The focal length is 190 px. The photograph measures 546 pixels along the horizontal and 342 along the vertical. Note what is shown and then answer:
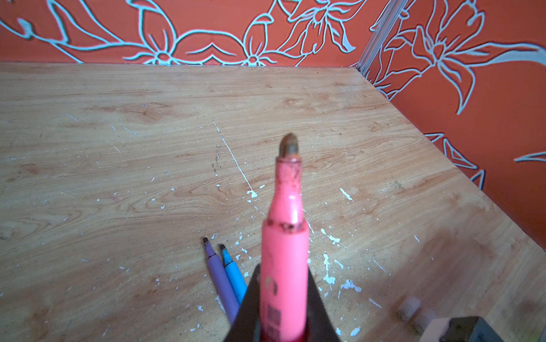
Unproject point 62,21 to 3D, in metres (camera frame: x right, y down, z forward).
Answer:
(-0.404, -0.249, 0.359)

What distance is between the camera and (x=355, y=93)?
604 millimetres

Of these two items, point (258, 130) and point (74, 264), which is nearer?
point (74, 264)

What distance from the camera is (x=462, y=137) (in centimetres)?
55.0

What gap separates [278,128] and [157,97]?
0.825ft

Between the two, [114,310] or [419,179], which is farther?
[419,179]

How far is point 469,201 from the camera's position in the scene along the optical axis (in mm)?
433

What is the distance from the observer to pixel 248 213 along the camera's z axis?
291mm

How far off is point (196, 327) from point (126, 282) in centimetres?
9.0

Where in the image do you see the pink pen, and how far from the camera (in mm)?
[285,225], 56 mm

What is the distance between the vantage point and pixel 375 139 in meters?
0.485

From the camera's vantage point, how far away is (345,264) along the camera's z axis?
0.282 metres

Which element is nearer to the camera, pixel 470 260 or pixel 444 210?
pixel 470 260

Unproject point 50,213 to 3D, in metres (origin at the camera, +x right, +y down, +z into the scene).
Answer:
(-0.274, 0.055, 0.230)

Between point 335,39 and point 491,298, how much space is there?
0.691 m

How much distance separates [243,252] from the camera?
259 mm

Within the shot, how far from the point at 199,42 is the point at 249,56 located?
13.7 centimetres

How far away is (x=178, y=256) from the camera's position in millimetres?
237
